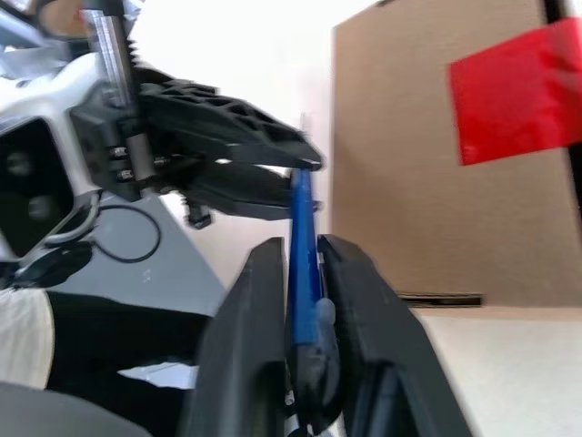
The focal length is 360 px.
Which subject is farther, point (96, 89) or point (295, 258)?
point (96, 89)

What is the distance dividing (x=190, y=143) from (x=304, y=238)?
0.067 m

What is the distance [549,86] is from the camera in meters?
0.120

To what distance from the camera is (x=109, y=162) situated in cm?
14.0

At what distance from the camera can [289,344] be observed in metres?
0.064

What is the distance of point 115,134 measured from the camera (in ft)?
0.433

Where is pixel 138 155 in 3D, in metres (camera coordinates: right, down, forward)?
(-0.058, -0.025, 0.141)

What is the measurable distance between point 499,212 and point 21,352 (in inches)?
30.29

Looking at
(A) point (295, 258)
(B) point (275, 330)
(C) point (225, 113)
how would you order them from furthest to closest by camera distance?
1. (C) point (225, 113)
2. (A) point (295, 258)
3. (B) point (275, 330)

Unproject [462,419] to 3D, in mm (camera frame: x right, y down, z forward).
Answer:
(27, 31, 53)

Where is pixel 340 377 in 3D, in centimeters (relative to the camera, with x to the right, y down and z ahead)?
(1.0, 2.8, 6.3)

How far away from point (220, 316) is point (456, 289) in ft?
0.300

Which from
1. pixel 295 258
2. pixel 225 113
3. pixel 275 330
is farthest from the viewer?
pixel 225 113

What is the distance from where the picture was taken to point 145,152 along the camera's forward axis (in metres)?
0.142

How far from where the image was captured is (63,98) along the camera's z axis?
0.145m

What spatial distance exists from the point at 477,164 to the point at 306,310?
9.5 centimetres

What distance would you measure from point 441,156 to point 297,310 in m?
0.098

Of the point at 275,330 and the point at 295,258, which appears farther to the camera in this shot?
the point at 295,258

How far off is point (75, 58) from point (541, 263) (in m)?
0.199

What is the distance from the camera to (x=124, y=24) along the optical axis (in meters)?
0.120

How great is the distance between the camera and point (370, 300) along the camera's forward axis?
6.6 cm

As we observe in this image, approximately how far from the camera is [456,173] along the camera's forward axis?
131 mm

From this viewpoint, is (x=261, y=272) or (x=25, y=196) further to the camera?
(x=25, y=196)
